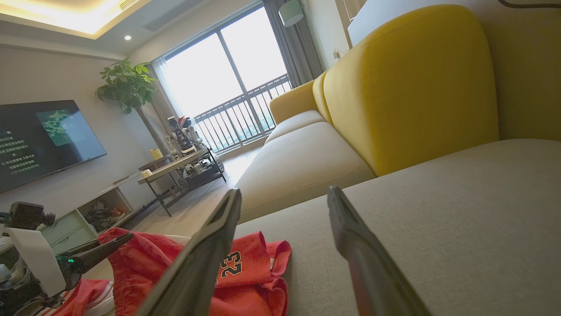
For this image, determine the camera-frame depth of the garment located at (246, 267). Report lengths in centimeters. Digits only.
29.0
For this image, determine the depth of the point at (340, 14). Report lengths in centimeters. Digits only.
158.6
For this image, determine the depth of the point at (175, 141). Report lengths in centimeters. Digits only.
298.0
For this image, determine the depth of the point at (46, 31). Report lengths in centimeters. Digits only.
232.8
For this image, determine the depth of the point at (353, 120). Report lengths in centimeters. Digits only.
74.5
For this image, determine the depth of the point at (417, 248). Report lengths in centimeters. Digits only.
25.8
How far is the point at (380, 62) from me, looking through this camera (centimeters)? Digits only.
52.3
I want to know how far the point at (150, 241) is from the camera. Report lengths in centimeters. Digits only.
33.7
